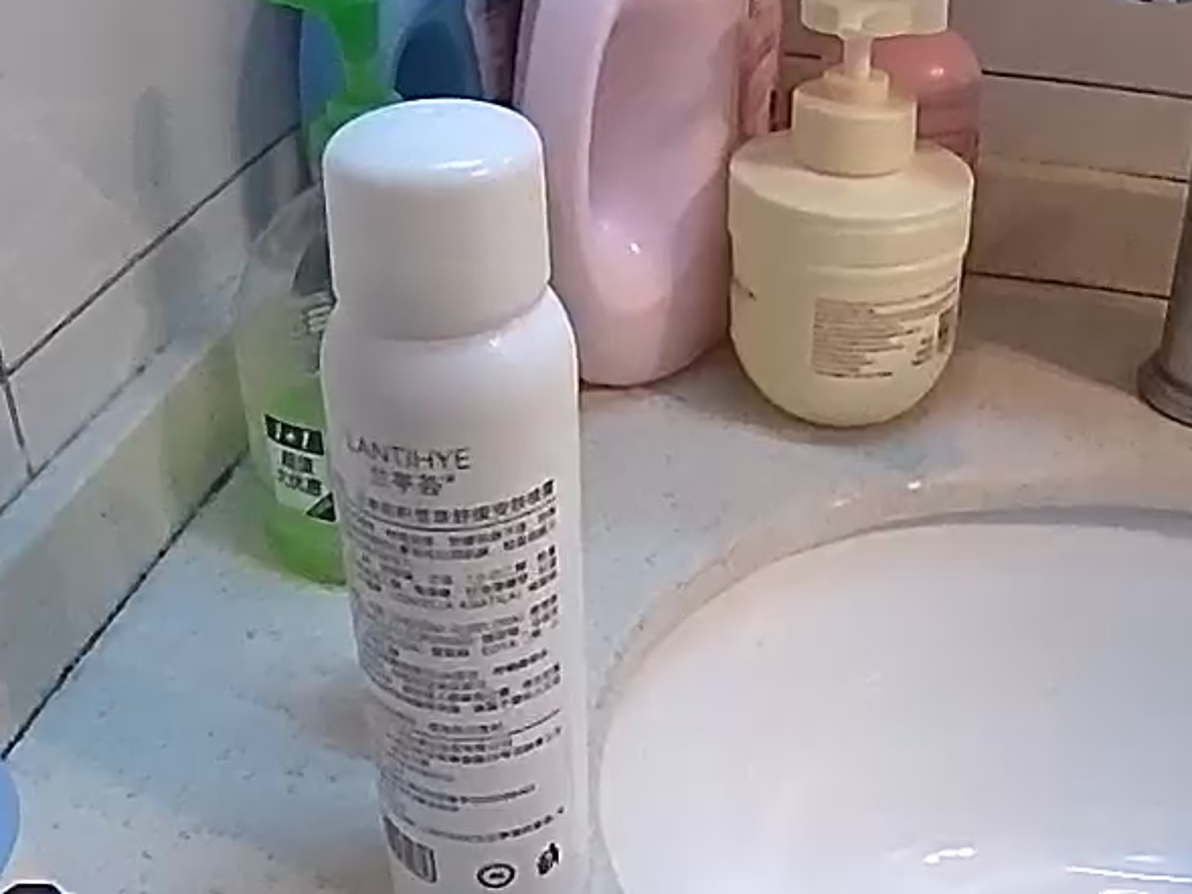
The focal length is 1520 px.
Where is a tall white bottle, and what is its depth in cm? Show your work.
Position in the image: (462, 528)
Edge pixels: (343, 533), (582, 521)
Size in the image = √((582 − 343)² + (533 − 521)²) = 239 px
Actual size ≈ 4.5 cm
Depth = focal length × actual size ÷ size in the image = 1520 × 4.5 ÷ 239 = 28.6 cm
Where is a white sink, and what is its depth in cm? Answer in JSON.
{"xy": [944, 690], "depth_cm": 43.2}
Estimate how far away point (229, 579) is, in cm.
45.6
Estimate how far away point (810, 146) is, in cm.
46.8
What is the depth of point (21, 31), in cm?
38.6
